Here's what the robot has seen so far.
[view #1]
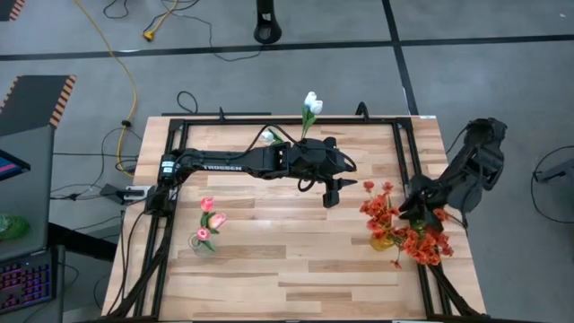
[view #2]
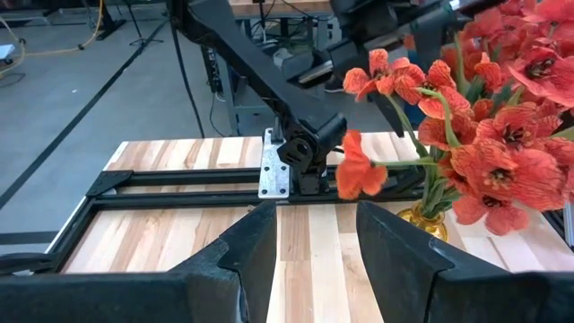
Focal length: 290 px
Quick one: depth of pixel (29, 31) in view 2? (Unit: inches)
157.7
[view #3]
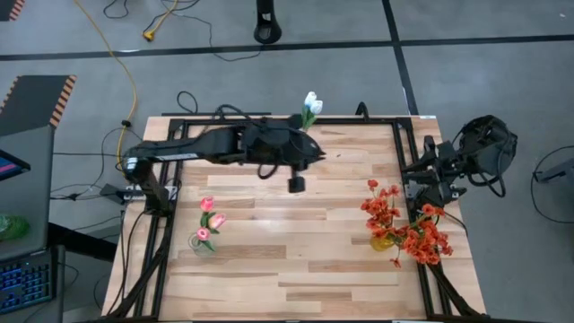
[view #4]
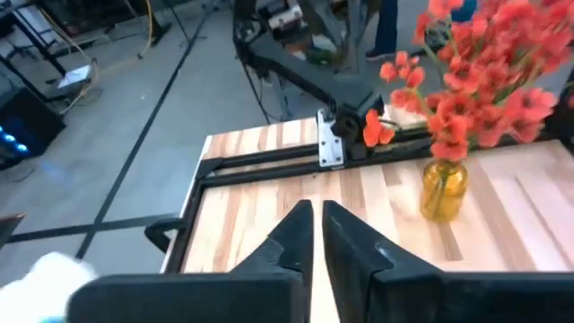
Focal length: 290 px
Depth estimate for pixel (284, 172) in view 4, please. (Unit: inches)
25.0
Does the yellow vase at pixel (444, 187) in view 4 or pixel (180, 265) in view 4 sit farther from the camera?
pixel (180, 265) in view 4
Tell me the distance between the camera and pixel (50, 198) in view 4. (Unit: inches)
90.3
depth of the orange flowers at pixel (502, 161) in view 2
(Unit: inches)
5.8
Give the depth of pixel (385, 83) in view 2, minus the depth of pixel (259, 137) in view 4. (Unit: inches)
-21.6
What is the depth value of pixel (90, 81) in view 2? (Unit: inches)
109.9
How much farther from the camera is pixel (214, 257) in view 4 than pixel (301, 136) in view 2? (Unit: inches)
6.4
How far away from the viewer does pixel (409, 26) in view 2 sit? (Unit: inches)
8.9
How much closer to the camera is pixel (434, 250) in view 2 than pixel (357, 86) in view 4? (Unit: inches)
18.1
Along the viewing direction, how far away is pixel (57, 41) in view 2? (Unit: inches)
143.1
